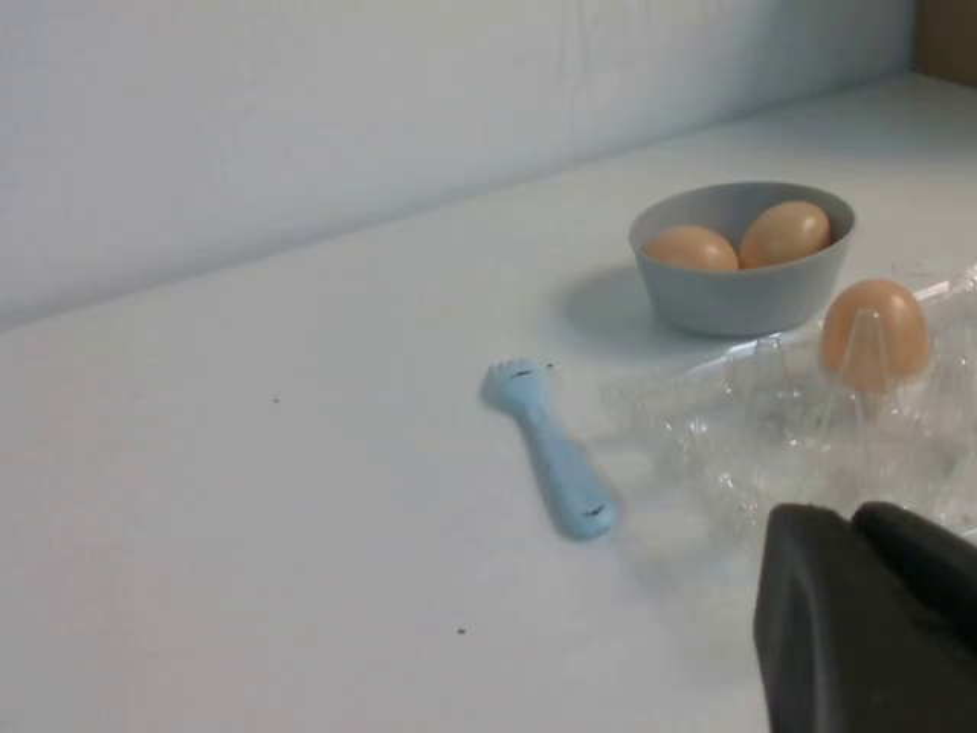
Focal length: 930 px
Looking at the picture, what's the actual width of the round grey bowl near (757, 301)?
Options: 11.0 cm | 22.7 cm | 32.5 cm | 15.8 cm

11.0 cm

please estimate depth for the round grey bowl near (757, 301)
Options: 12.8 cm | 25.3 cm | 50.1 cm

50.1 cm

